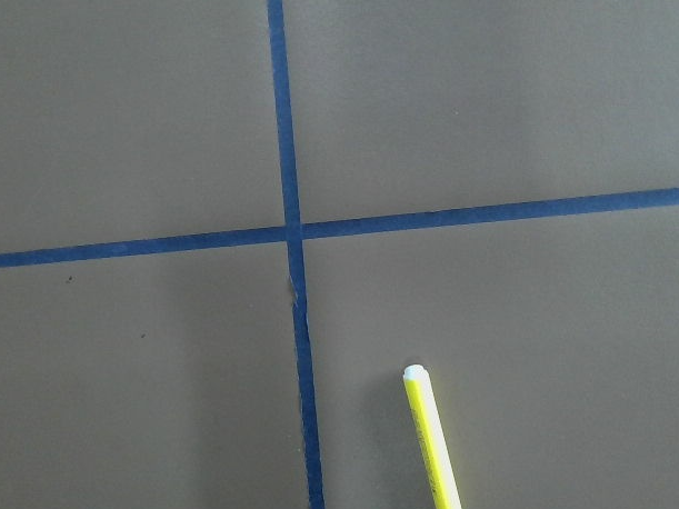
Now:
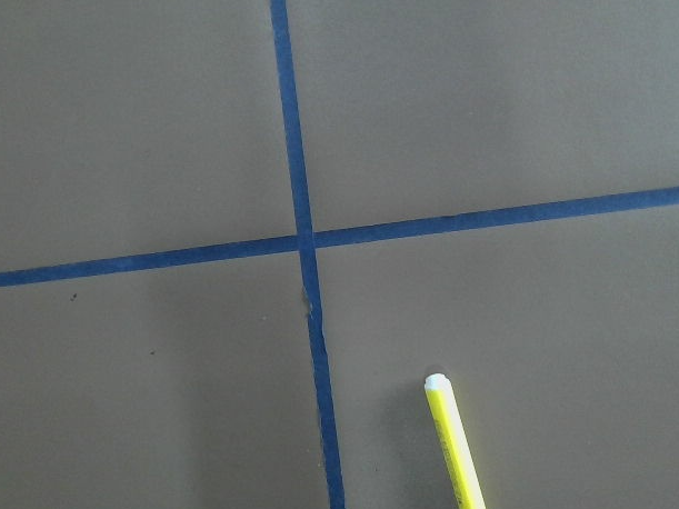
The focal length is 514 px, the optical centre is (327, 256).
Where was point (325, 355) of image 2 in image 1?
[308, 343]
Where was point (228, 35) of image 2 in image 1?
[226, 31]
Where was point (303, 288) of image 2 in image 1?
[290, 277]
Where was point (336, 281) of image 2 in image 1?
[321, 272]
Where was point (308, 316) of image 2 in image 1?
[293, 305]
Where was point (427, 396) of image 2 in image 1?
[405, 385]
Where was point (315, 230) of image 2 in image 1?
[302, 222]
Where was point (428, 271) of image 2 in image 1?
[410, 265]
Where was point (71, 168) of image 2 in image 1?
[72, 155]
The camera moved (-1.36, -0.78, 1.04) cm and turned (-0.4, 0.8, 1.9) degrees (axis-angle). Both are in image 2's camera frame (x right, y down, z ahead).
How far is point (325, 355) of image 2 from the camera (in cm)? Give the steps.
In image 1: (308, 343)
Lens distortion: small
With the camera's turn undone = (308, 343) rotated by (0.4, -0.8, -1.9) degrees = (304, 340)
Parallax in x = 304 - 325 = -21 px
Pixels from centre = 304 - 327 = -23 px
Depth = (focal length * move right - pixels from centre * move ahead) / parallax = (514 * (-1.36) - (-23) * 1.04) / (-21) = (-699.04 - (-23.92)) / (-21) = -675.12 / (-21) = 32.1 cm
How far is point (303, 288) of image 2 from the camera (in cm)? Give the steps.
In image 1: (290, 277)
Lens distortion: small
With the camera's turn undone = (290, 277) rotated by (0.4, -0.8, -1.9) degrees = (283, 275)
Parallax in x = 283 - 303 = -20 px
Pixels from centre = 283 - 327 = -44 px
Depth = (focal length * move right - pixels from centre * move ahead) / parallax = (514 * (-1.36) - (-44) * 1.04) / (-20) = (-699.04 - (-45.76)) / (-20) = -653.28 / (-20) = 32.7 cm
